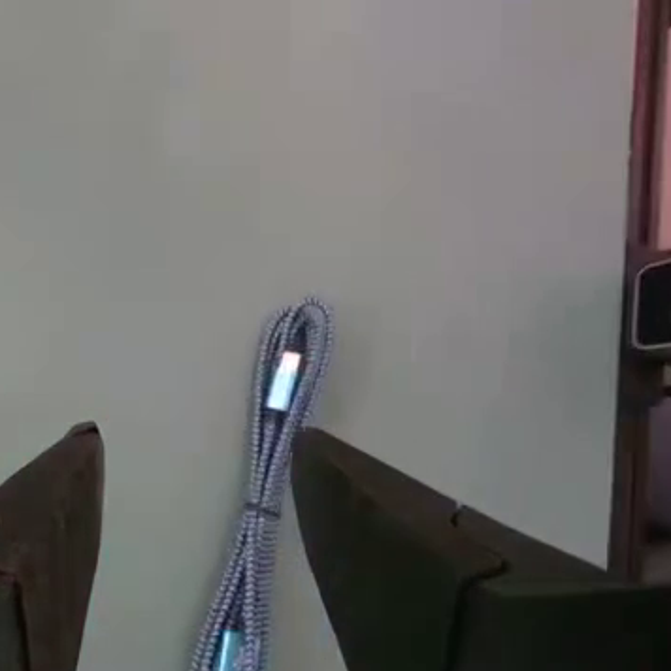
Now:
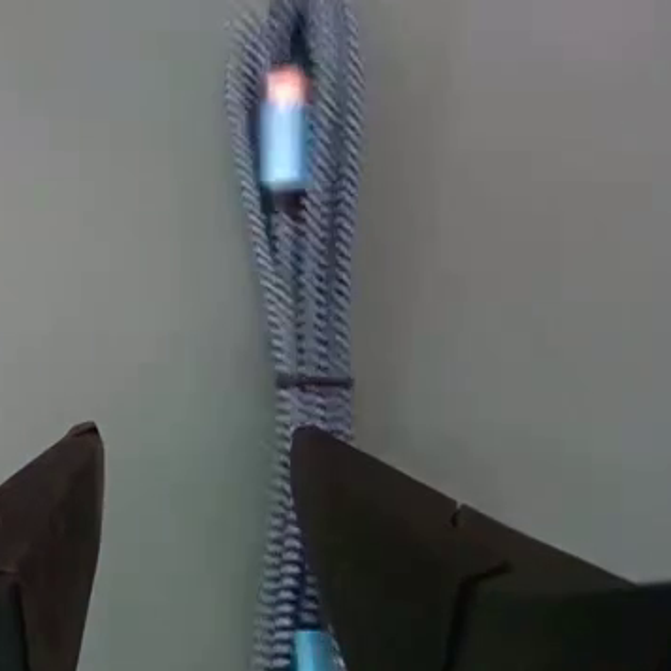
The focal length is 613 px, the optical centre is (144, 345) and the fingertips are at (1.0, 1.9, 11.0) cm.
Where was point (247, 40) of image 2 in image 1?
[277, 329]
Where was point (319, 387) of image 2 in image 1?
[268, 515]
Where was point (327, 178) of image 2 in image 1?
[298, 409]
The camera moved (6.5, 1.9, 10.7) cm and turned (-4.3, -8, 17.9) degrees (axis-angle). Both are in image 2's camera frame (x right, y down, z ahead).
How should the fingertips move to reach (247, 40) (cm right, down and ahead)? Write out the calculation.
Same point in image 1: (277, 329)
Lens distortion: small
With the camera's turn undone = (277, 329) rotated by (4.3, 8, -17.9) degrees = (351, 226)
Disparity in y = 226 - 40 = 186 px
Pixels from centre = 226 - 345 = -119 px
Depth = (focal length · move down - pixels from centre · move ahead) / disparity = (613 · 1.9 - (-119) · 10.7) / 186 = (1164.7 - (-1273.3)) / 186 = 2438 / 186 = 13.1 cm
Right of the camera = (x - centre x) · depth / focal length = (247 - 144) · 13.1 / 613 = 2.2 cm
Down from the camera = (y - centre y) · depth / focal length = (40 - 345) · 13.1 / 613 = -6.5 cm
From the fingertips = (right, down, depth) - fingertips = (2.2, -6.5, 13.1) - (1.0, 1.9, 11.0) = (1.2, -8.4, 2.1) cm
Is that point where the fingertips would close? no
